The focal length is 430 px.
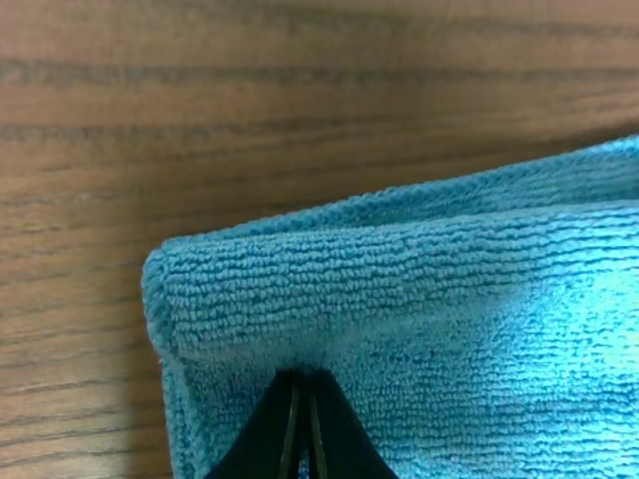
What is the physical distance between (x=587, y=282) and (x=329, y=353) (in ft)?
0.191

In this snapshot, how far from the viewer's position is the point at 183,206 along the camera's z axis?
3.94 inches

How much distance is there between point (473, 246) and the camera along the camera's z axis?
92 millimetres

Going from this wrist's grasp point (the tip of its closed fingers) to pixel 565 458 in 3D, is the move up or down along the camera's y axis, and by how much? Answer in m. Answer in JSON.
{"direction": "down", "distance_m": 0.018}

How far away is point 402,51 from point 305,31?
0.079 ft

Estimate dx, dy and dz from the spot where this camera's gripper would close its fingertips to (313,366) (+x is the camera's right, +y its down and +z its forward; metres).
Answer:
(0.004, -0.006, -0.001)

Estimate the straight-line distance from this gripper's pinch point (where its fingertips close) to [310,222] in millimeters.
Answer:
38

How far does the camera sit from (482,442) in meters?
0.102

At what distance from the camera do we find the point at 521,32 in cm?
10.9

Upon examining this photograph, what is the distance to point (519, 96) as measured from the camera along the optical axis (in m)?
0.109

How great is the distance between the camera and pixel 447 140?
4.20 inches

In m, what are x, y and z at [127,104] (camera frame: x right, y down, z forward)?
(-0.045, -0.032, 0.099)

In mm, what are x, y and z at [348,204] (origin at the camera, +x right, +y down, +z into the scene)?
(6, -8, 101)

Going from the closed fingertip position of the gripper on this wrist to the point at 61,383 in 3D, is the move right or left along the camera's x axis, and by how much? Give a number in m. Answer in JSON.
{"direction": "left", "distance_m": 0.055}

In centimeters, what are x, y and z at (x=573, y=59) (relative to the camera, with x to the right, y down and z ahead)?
(6.4, -4.5, 11.0)

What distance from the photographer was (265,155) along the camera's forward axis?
4.02 inches

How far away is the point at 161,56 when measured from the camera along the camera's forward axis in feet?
0.329

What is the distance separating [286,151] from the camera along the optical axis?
0.337 feet

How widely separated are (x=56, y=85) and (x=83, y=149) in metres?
0.016

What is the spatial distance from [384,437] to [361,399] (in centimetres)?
1.1

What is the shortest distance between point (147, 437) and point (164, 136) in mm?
70

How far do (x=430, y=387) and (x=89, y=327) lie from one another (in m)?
0.080
